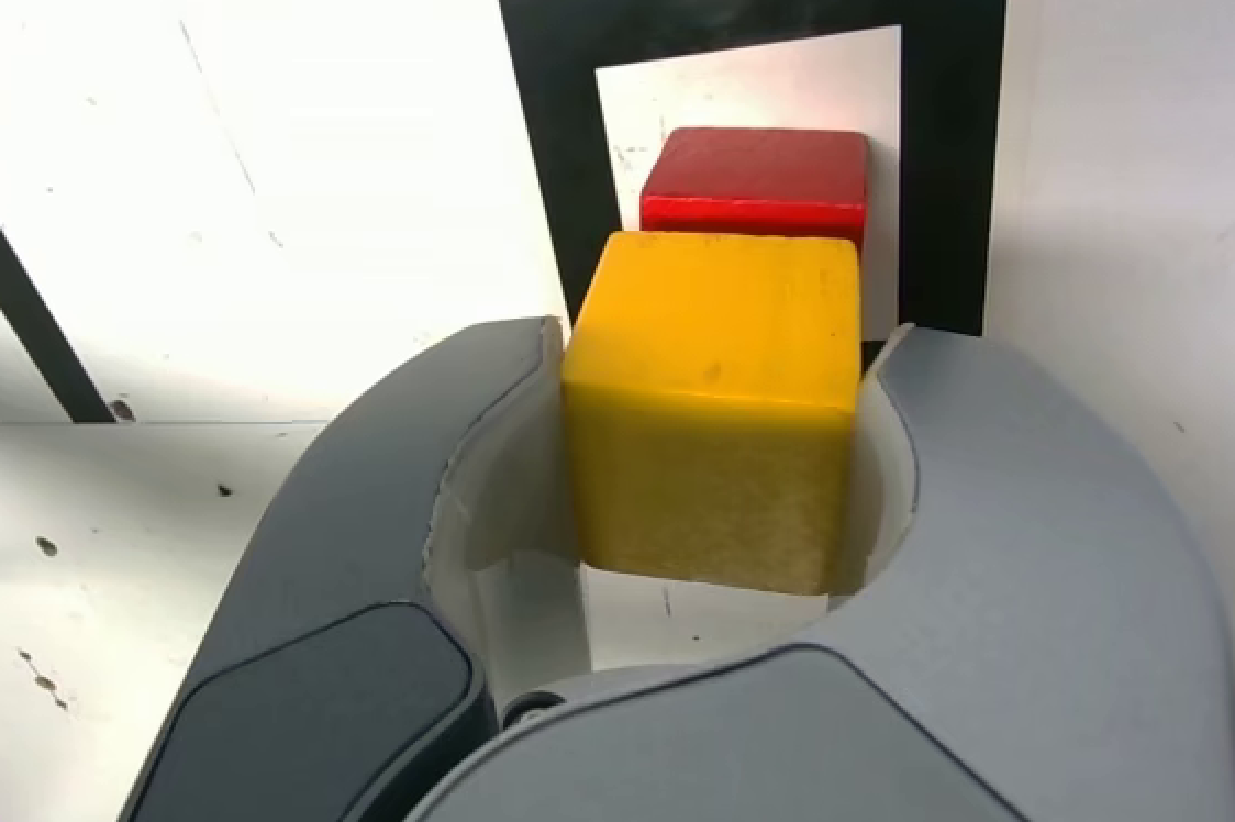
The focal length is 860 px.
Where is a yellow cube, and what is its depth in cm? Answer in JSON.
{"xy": [713, 363], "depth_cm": 11.2}
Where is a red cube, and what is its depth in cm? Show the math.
Position in the image: (737, 181)
Edge pixels: (654, 171), (864, 192)
Span in the image = √((864 − 654)² + (192 − 171)²) = 211 px
Physical span ≈ 3.9 cm
Distance = focal length × physical span ÷ span in the image = 860 × 3.9 ÷ 211 = 15.9 cm
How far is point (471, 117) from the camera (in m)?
0.197
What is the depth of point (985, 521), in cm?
7.3
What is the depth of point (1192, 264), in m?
0.175
